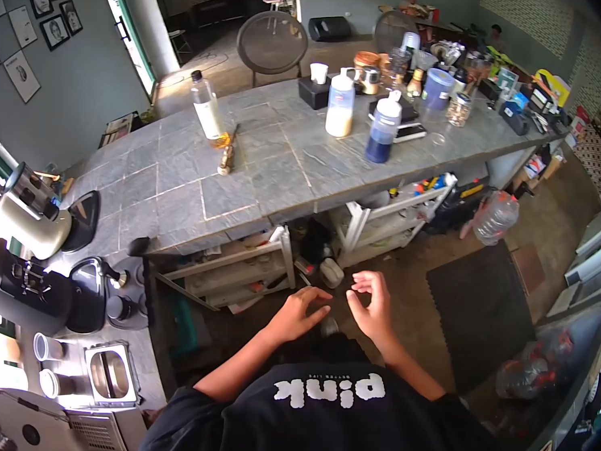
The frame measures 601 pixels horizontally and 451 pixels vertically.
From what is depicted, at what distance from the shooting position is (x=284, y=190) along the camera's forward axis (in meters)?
0.663

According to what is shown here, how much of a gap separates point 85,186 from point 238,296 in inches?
38.36

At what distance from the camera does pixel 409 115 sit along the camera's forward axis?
723mm

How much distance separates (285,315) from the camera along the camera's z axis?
405 millimetres

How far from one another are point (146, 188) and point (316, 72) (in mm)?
722

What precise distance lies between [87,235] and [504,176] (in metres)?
2.239

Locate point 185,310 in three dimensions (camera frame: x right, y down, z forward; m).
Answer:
(-0.533, 0.401, 1.019)

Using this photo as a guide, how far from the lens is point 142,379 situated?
0.418 metres

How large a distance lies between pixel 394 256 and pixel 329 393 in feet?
4.687

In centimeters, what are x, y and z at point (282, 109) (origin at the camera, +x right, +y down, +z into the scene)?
(-6.1, -42.6, 83.4)

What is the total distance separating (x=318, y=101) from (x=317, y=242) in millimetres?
779

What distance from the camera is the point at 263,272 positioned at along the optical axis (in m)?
1.148

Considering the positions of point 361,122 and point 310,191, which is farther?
point 361,122

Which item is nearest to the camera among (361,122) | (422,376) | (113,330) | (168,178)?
(422,376)

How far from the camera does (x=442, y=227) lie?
1305mm

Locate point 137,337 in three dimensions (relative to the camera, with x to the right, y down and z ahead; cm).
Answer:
(-40.1, 28.3, 46.9)

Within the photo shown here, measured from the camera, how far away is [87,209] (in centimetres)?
85.3

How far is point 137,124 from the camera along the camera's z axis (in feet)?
4.339

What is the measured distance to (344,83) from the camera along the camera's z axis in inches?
23.53

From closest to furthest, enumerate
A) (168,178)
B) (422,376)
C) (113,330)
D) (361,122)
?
(422,376)
(113,330)
(168,178)
(361,122)

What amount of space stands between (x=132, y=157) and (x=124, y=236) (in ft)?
1.172

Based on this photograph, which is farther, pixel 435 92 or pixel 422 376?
pixel 435 92

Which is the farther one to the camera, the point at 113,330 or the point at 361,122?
the point at 361,122
